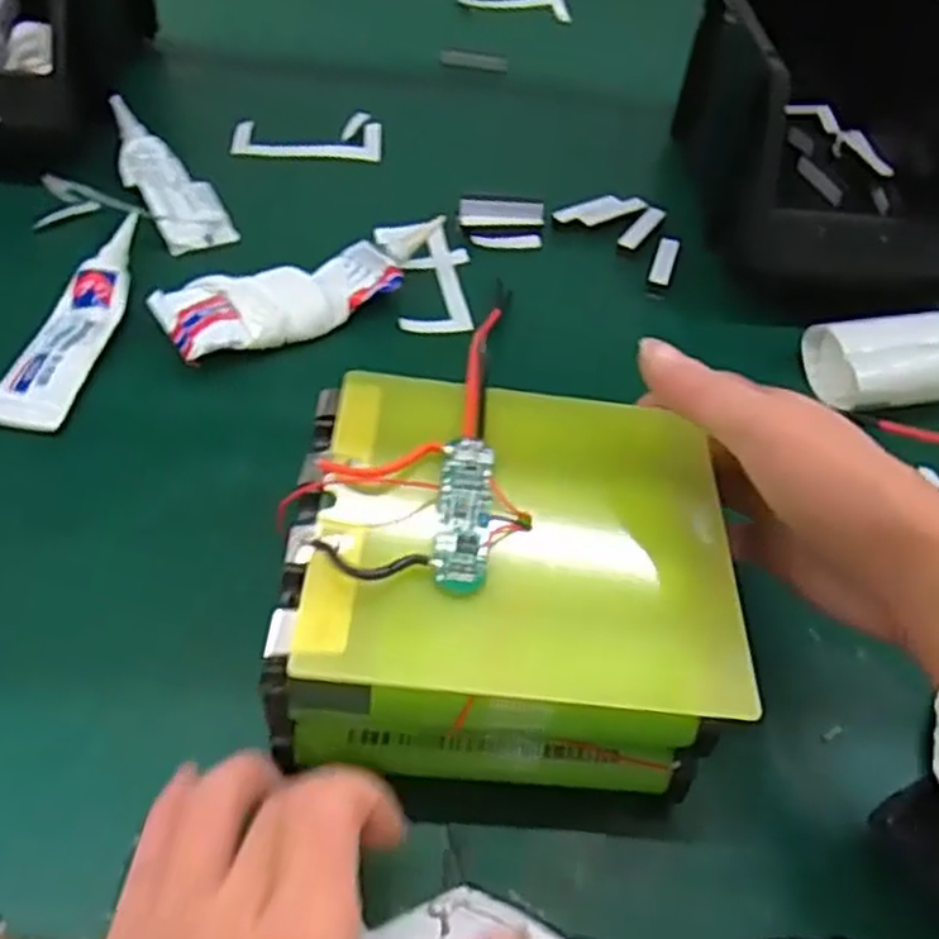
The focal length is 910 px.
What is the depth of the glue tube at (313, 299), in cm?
49.6
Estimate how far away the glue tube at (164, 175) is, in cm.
56.7
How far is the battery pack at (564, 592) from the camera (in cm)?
32.9
